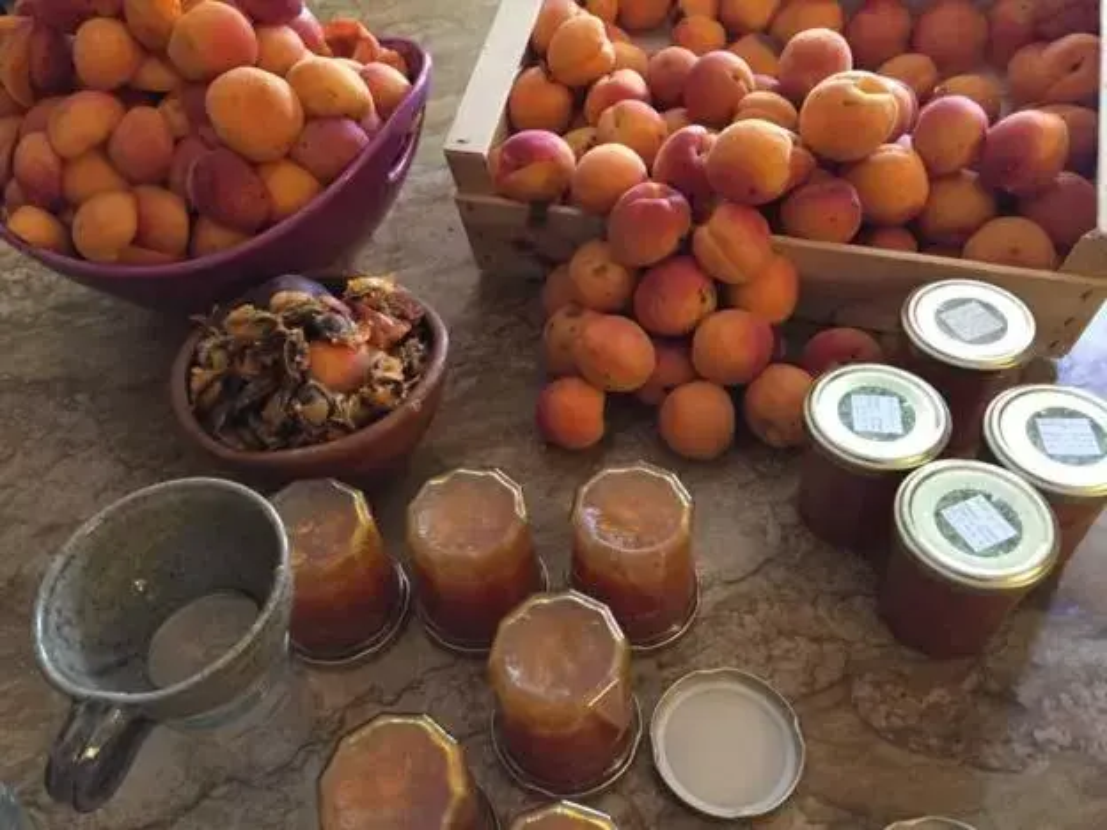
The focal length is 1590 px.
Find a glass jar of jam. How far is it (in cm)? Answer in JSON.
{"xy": [563, 696], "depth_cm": 66.5}
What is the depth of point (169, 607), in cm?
72.1
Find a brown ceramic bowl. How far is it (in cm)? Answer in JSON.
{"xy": [332, 454], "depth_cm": 74.9}
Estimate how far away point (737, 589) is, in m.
0.776
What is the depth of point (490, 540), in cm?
71.9
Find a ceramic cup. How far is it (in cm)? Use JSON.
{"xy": [151, 618], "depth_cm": 71.3}
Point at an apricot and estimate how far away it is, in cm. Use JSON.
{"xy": [848, 116], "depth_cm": 78.7}
